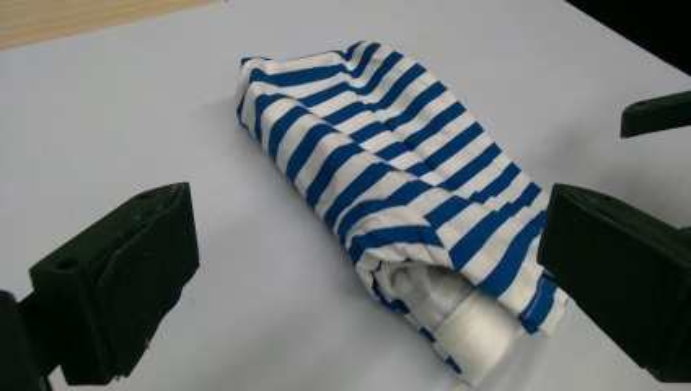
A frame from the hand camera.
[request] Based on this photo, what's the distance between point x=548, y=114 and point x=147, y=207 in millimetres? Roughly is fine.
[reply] 334
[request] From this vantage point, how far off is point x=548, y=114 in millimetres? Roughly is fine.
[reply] 313
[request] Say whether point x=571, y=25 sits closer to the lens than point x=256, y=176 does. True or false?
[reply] False.
